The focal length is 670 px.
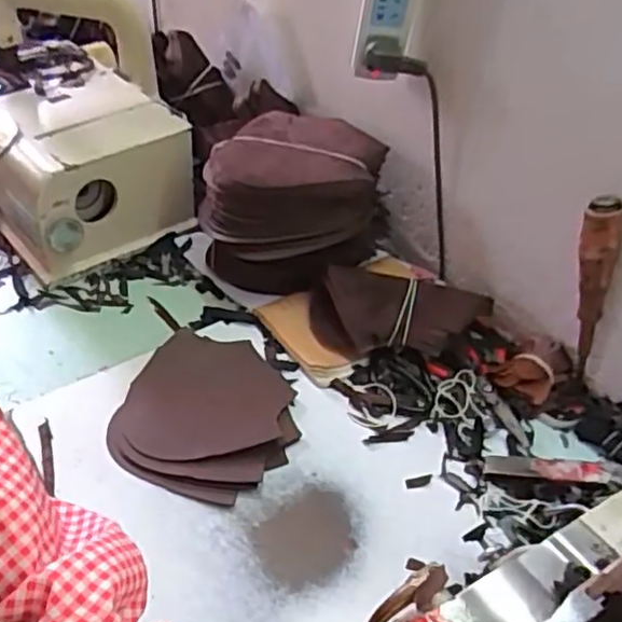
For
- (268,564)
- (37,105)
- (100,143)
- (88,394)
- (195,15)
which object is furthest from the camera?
(195,15)

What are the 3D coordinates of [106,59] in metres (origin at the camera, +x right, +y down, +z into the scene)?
(-0.304, -0.363, 1.018)

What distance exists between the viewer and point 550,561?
1.488 ft

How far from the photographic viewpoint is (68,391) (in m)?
0.701

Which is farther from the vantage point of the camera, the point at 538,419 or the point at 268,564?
the point at 538,419

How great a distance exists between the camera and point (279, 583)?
1.856ft

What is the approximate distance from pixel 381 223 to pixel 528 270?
7.00 inches

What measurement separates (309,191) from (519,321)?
0.287 meters

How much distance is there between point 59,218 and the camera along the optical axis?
806 mm

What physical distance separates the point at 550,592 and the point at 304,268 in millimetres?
461

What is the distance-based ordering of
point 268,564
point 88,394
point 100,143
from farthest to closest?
point 100,143 > point 88,394 > point 268,564

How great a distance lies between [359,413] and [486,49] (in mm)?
380

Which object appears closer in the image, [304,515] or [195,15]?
[304,515]

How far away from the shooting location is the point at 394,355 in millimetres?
781

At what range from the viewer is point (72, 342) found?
767 mm

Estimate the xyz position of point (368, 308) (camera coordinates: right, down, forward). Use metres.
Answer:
(0.059, 0.001, 0.758)

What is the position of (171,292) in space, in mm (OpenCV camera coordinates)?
(-178, -22, 847)

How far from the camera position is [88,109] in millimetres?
890

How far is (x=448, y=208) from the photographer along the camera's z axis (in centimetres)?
86.1

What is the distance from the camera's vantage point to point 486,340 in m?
0.827

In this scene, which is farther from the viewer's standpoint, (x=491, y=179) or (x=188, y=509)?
(x=491, y=179)

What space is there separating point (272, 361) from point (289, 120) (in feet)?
1.029

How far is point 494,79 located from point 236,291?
35.7cm
